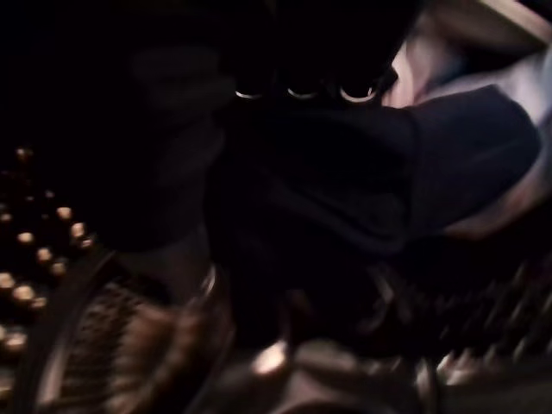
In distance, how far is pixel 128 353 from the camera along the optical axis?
15.0 cm

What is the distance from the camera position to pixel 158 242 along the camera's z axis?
0.082 metres

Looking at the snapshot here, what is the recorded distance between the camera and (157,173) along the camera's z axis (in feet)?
0.214

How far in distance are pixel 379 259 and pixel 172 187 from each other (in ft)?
0.310

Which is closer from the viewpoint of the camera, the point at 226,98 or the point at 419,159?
the point at 226,98

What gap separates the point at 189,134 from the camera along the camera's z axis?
64 mm

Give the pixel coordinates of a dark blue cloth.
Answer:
(448,165)

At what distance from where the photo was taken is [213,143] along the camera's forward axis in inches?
2.76

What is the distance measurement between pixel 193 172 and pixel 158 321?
10.9 centimetres

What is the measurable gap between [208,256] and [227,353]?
0.229 ft

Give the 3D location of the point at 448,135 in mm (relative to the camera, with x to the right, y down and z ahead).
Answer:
(78, -35, 115)

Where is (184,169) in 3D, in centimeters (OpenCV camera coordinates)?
(-2.0, -1.3, 6.8)

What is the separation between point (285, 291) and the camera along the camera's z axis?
0.138 meters

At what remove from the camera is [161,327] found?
148 mm

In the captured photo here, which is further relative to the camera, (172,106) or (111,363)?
(111,363)

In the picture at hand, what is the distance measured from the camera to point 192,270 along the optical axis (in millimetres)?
97

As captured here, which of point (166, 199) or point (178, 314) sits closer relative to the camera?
point (166, 199)

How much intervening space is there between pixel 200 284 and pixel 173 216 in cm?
3.7
